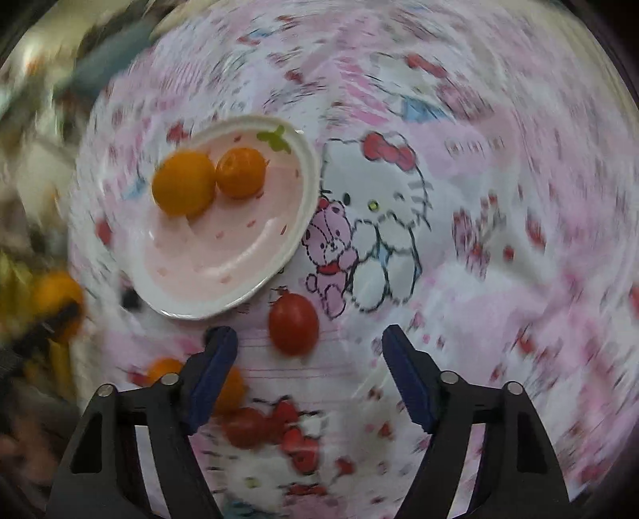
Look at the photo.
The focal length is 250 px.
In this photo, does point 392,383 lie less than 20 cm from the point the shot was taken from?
yep
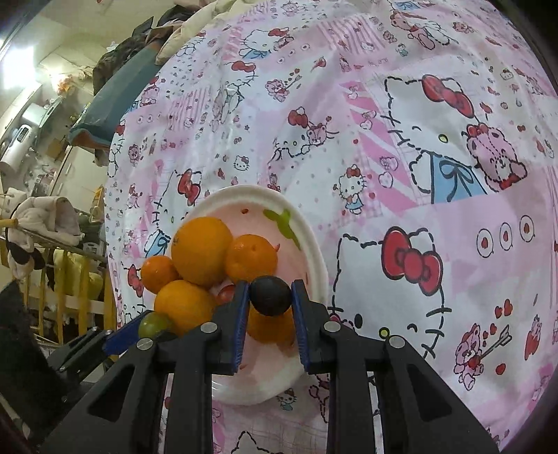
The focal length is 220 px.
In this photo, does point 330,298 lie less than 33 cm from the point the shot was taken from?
yep
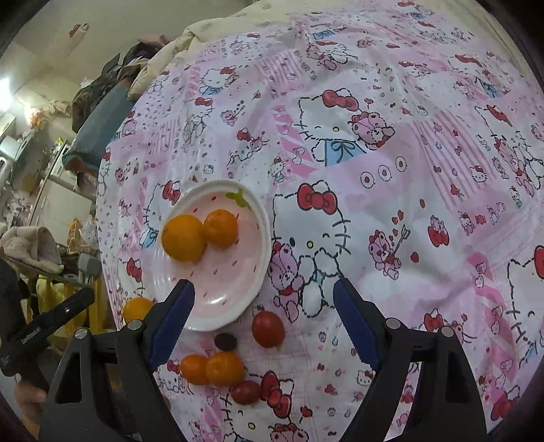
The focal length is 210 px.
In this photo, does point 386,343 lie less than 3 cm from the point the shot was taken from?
nope
